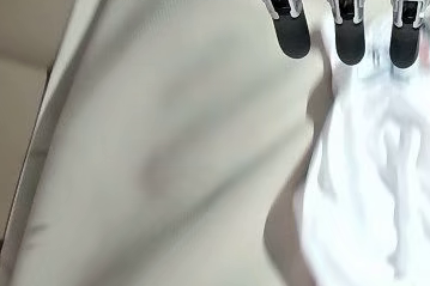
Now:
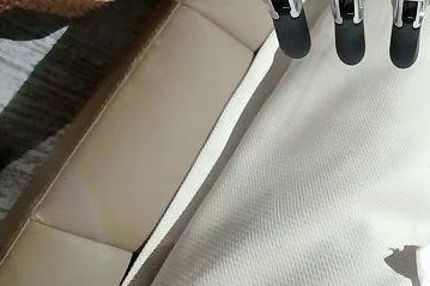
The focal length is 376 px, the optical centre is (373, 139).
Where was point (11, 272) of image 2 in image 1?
out of view
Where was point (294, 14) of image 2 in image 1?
on the gripper
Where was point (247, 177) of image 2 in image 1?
out of view
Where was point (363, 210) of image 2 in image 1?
hidden
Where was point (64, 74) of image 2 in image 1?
out of view
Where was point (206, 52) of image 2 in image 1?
out of view
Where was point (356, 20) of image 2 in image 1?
on the gripper
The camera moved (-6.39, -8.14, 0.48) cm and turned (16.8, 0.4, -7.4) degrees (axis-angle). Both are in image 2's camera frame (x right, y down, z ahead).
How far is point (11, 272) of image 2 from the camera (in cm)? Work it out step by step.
Match in image 1: out of view, so can't triangulate
Depth by eye ≈ 30.1 cm
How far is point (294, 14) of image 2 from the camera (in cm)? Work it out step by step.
Match in image 1: it moves with the camera, so can't triangulate
Depth by eye ≈ 16.0 cm
